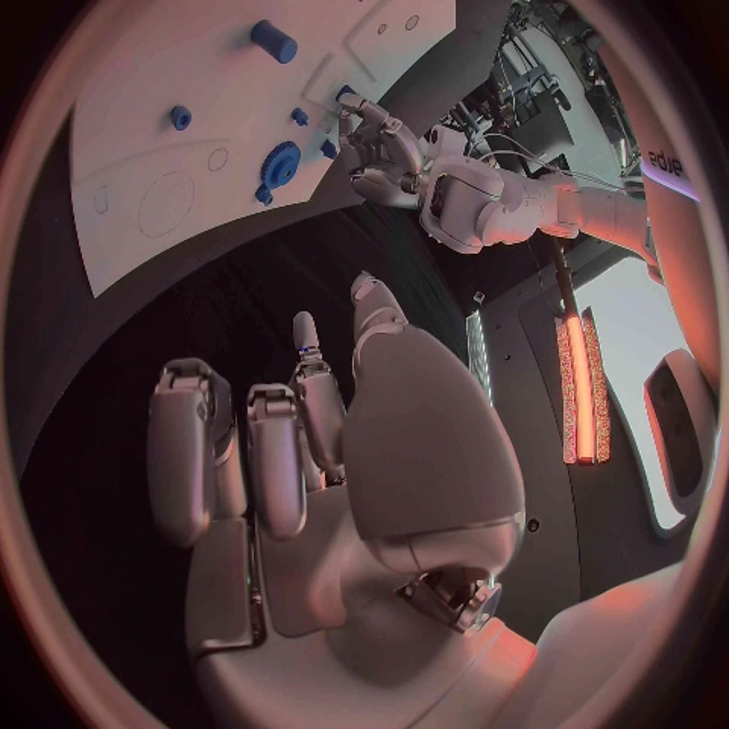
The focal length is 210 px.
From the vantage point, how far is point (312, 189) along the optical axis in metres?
0.357

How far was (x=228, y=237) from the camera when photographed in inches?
11.05

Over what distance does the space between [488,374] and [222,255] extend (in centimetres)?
218.2

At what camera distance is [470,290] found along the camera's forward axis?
7.747ft

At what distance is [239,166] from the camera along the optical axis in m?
0.169

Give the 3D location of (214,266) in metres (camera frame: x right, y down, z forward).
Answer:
(-0.250, -0.136, 0.288)

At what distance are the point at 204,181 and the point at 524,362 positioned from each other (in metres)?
2.237

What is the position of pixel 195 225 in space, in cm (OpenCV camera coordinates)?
(-19.9, -13.5, 17.9)

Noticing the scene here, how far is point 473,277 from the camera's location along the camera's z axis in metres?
2.290

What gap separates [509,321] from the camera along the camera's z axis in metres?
1.951

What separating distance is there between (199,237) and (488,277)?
9.361ft

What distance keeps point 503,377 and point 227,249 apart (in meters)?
2.126

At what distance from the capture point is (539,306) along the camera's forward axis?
170.5cm

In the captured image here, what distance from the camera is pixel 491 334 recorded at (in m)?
2.063

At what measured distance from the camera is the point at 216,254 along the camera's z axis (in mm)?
279

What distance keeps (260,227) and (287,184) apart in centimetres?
9.8

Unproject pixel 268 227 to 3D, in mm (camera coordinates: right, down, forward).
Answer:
(-188, -228, 363)
